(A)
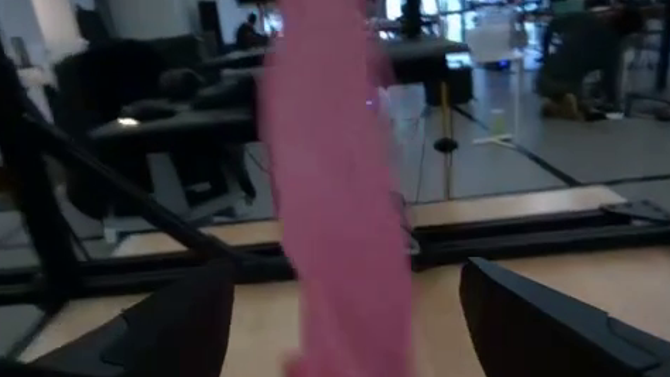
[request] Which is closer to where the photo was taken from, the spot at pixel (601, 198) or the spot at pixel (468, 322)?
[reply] the spot at pixel (468, 322)
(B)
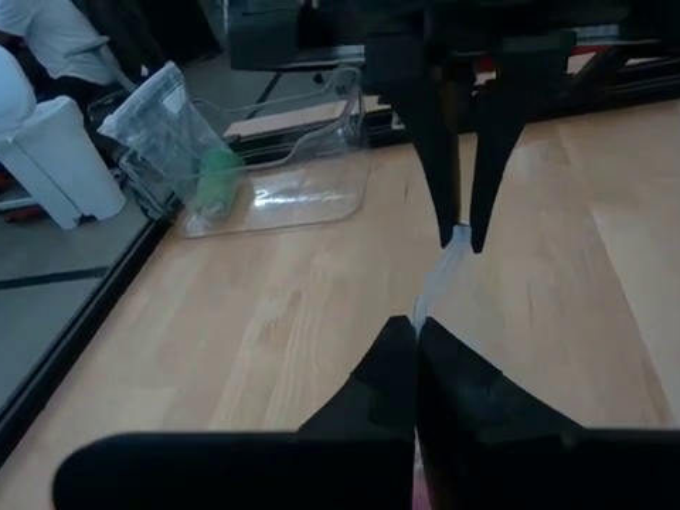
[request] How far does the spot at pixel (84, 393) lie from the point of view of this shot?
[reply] 0.402 meters
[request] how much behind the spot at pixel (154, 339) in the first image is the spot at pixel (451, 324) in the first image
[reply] 0.383 meters
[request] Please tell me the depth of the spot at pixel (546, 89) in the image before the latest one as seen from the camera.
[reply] 4.354 meters
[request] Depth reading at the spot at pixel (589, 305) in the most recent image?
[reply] 0.320 meters
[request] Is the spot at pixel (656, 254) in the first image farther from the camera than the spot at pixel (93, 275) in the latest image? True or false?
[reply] false
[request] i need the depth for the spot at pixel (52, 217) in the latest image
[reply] 2.446 meters
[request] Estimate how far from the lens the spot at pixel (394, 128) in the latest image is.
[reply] 0.579 meters
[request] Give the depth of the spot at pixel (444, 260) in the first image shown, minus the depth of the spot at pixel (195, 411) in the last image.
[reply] 0.194 meters
